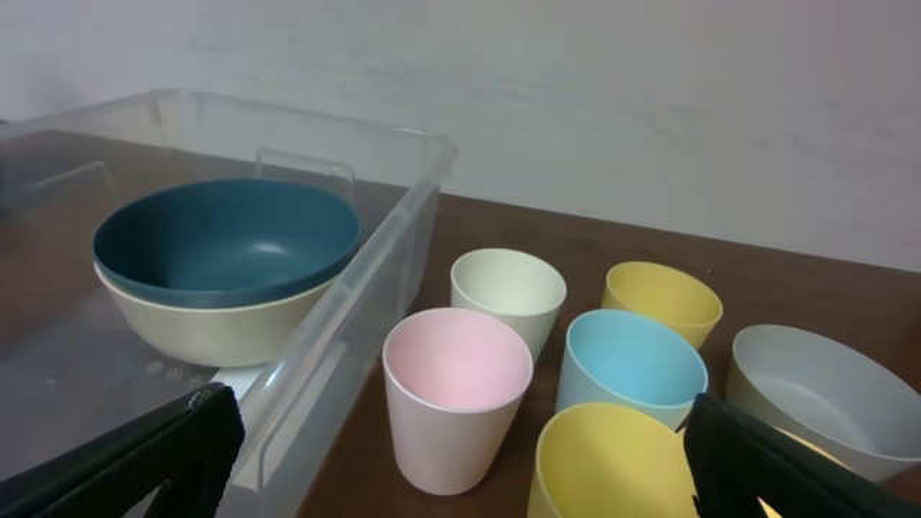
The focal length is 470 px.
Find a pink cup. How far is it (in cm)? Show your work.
Pixel: (458, 366)
Edge pixels: (451, 308), (471, 487)
Size in pixels = sqrt((471 - 451)^2 + (487 - 308)^2) = 180 px
Actual size: about 10.0 cm
Depth = focal length * actual size / size in pixels = 470 * 10.0 / 180 = 26.1 cm
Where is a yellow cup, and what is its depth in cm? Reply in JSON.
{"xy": [651, 289], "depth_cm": 35.1}
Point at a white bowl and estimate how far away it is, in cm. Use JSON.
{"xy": [803, 382], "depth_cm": 36.6}
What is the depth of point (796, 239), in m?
0.59
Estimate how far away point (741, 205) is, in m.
0.58
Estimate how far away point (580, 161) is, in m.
0.58
